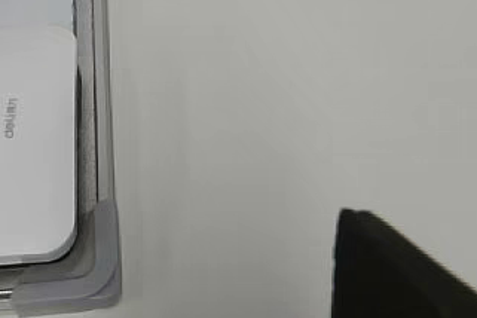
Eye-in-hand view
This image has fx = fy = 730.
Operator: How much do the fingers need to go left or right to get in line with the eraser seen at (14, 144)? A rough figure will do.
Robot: 5 cm left
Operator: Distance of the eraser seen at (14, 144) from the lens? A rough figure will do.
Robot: roughly 34 cm
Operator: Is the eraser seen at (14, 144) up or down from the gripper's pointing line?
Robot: down
